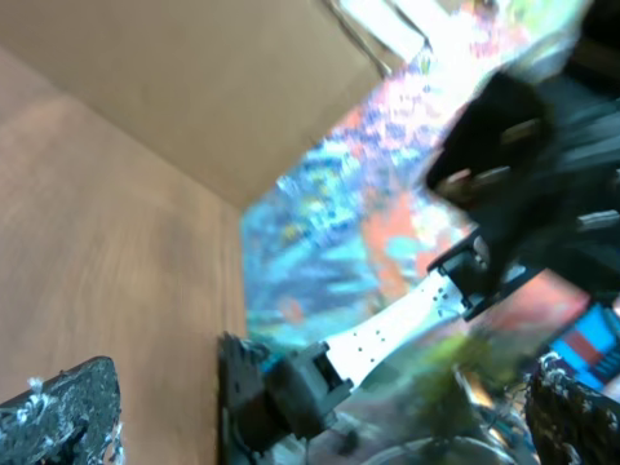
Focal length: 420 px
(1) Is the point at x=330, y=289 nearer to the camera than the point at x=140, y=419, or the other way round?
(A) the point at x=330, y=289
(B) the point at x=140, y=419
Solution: (B) the point at x=140, y=419
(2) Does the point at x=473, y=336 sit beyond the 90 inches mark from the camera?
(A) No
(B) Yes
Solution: (A) No
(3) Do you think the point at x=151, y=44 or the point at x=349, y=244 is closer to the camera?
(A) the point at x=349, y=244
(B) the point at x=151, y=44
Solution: (B) the point at x=151, y=44
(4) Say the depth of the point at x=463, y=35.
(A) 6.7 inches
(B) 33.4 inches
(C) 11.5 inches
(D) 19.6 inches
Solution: (B) 33.4 inches
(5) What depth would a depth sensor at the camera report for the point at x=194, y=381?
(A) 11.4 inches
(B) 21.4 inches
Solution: (B) 21.4 inches
